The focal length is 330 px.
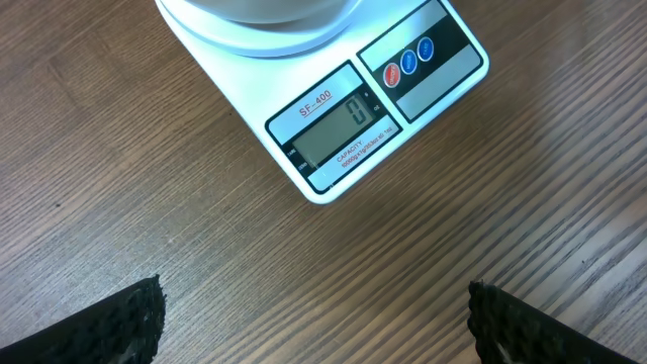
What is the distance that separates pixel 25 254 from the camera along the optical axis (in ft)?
0.667

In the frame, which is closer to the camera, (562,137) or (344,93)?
(344,93)

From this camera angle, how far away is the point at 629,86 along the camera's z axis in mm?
236

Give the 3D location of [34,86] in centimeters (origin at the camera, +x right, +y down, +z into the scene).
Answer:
(-19.3, -6.4, 21.6)

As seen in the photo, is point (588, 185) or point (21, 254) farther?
point (588, 185)

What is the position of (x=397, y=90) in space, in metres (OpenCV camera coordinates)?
(0.046, -0.058, 0.206)

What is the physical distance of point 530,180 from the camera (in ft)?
0.735

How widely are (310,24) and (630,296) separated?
0.895ft

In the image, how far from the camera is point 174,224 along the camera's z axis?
0.688 ft

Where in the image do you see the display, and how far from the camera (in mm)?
(349, 121), 202 mm

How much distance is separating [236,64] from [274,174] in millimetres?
72

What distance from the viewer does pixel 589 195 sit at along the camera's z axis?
225mm

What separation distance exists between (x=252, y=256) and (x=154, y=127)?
107 mm

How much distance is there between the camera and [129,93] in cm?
21.8

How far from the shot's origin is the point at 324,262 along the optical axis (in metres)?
0.211

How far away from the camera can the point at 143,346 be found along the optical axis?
8.5 cm

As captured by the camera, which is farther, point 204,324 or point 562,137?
point 562,137

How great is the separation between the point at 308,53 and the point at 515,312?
0.175m
